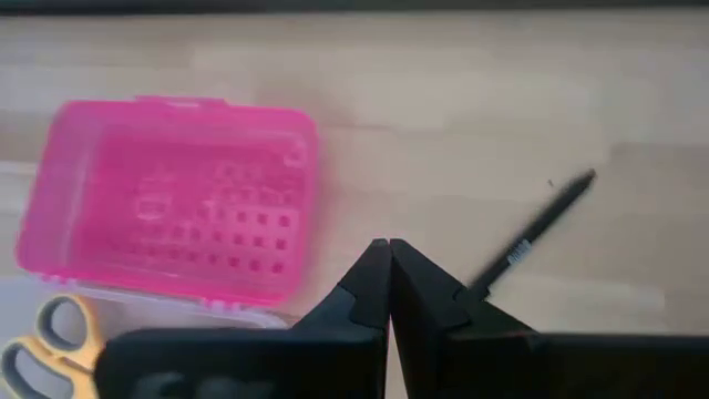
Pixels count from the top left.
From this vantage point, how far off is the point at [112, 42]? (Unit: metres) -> About 0.330 m.
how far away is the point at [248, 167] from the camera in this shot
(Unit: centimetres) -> I'd say 27.9 cm.
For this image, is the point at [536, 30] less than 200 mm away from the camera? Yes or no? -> No.
